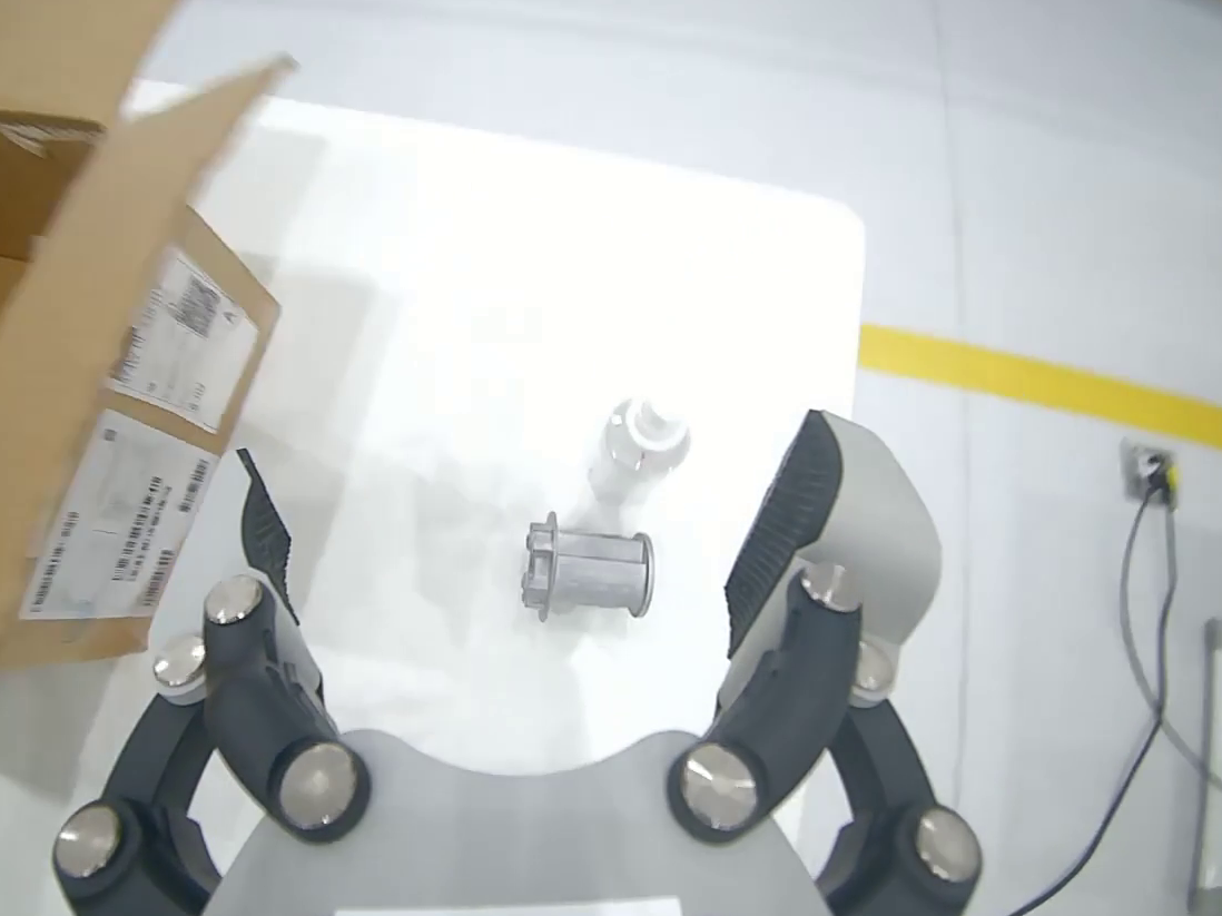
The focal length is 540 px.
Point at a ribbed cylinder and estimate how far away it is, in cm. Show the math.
Position in the image: (585, 572)
Edges: (525, 566), (653, 566)
Size in pixels = 653 − 525 = 128 px
Actual size ≈ 6.7 cm
Depth = focal length × actual size / size in pixels = 540 × 6.7 / 128 = 28.3 cm
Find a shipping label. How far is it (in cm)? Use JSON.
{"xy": [144, 478], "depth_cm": 29.1}
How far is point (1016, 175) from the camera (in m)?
1.167
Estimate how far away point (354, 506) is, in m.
0.331
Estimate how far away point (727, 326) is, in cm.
36.3
